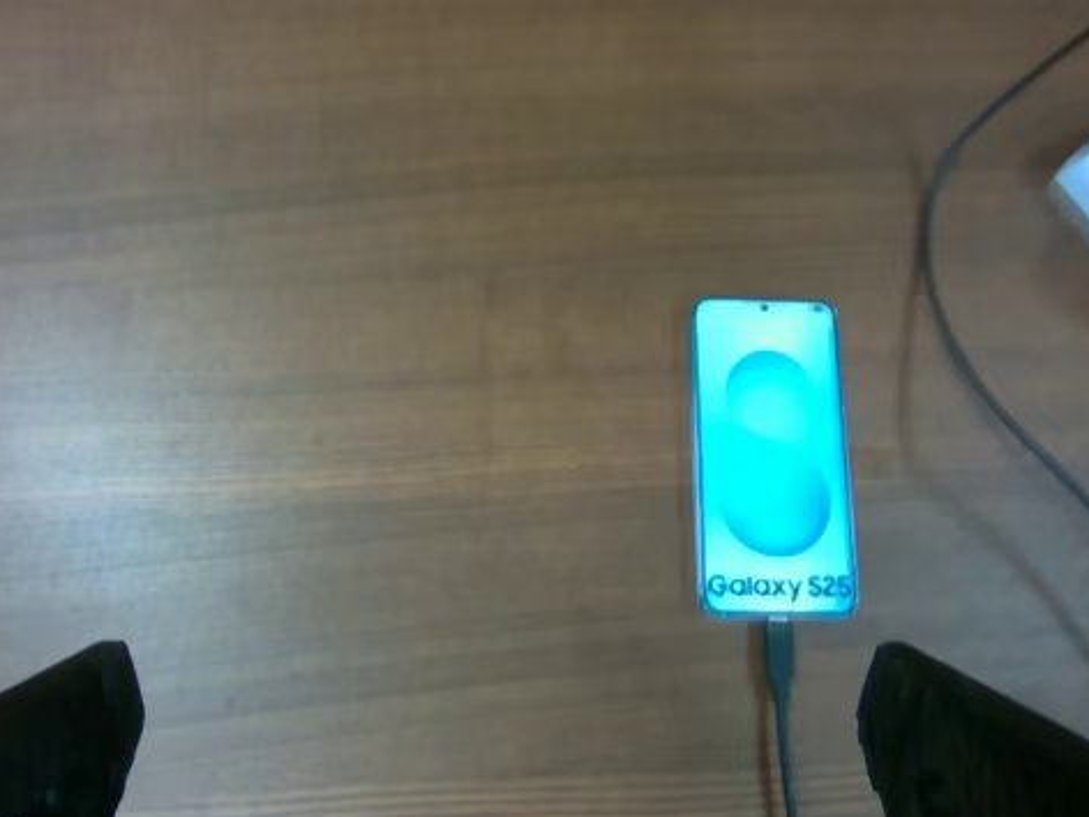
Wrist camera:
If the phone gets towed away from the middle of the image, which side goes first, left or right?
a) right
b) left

a

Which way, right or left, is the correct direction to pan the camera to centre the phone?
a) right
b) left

a

